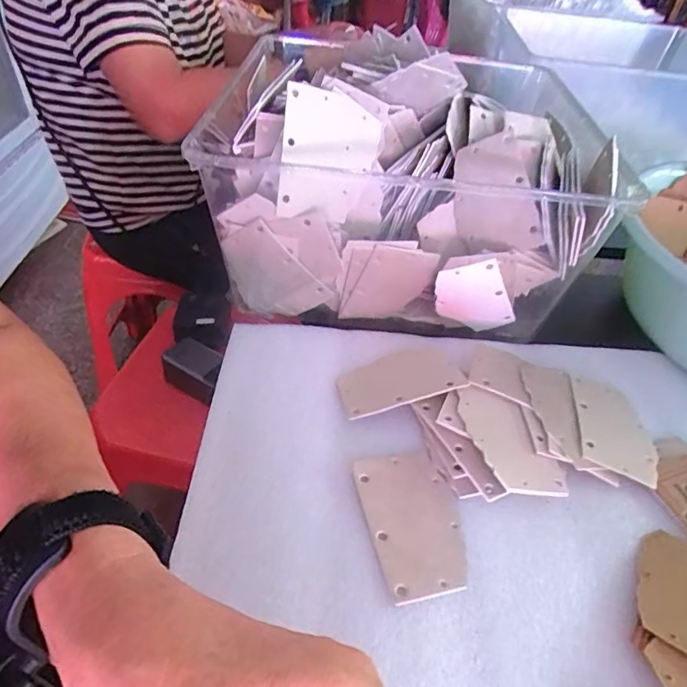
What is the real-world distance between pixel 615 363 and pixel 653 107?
46.8 cm

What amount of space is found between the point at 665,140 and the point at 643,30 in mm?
237

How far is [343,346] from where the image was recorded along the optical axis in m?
0.403

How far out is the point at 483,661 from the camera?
0.250m

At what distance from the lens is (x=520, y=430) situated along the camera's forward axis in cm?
33.0

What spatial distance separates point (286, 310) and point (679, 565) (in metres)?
0.308

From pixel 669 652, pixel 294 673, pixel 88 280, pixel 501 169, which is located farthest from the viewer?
pixel 88 280

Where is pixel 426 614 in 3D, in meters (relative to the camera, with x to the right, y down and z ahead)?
(0.042, 0.138, 0.262)

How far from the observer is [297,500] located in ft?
1.008

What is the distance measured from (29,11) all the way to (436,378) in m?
0.770

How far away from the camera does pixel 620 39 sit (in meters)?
0.872

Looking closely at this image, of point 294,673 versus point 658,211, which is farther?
point 658,211

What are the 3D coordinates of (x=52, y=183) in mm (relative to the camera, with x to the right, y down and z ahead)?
(-956, -527, 1694)

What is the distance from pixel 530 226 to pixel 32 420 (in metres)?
0.328

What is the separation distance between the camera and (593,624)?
265 mm

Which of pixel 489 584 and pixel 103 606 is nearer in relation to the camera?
pixel 103 606

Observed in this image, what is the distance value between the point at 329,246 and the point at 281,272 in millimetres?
45

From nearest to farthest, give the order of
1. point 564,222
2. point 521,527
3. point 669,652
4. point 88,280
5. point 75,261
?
point 669,652 < point 521,527 < point 564,222 < point 88,280 < point 75,261

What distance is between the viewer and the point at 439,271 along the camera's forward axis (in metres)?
0.378

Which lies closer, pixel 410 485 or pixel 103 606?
pixel 103 606

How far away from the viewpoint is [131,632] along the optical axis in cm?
14.7

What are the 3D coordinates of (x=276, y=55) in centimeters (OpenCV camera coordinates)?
(-7.3, -31.4, 56.0)

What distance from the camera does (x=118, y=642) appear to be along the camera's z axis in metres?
0.144
